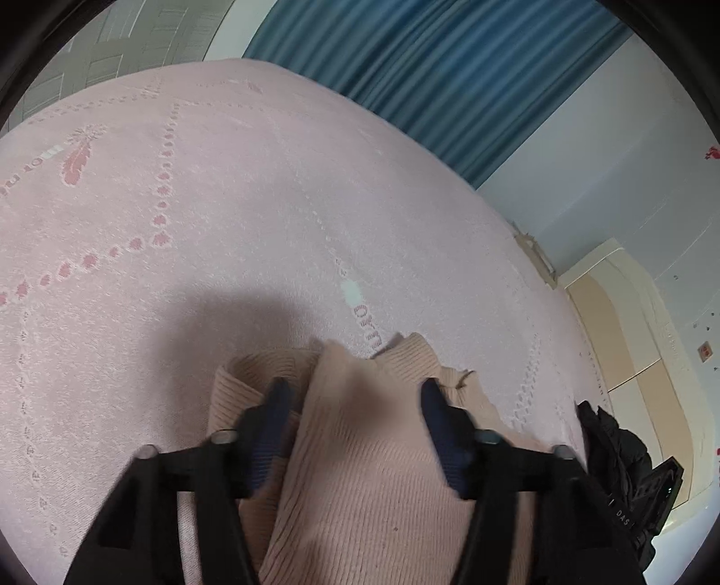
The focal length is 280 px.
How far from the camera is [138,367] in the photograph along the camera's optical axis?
0.136 metres

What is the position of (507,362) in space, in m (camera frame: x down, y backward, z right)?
(0.087, -0.412, 0.256)

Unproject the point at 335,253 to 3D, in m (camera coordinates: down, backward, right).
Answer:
(-0.065, -0.308, -0.023)

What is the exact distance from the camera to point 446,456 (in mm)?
80

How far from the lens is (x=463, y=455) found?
2.79 inches

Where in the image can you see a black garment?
(617,441)

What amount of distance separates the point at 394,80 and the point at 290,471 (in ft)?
6.240

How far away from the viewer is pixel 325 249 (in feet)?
0.993

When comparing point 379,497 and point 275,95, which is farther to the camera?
point 275,95

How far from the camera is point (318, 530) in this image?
132 millimetres

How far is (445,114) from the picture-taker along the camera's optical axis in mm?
1394

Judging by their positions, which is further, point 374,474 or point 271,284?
point 271,284

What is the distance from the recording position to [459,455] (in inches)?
2.83

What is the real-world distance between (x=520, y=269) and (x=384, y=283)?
78.3cm

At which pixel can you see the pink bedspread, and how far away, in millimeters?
(225, 225), 241 millimeters

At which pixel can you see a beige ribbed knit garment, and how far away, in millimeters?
(374, 450), 183 millimeters

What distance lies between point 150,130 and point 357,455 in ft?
1.542

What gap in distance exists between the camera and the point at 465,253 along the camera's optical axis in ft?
1.855

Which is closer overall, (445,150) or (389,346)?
(389,346)

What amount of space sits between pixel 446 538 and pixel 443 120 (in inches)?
77.79
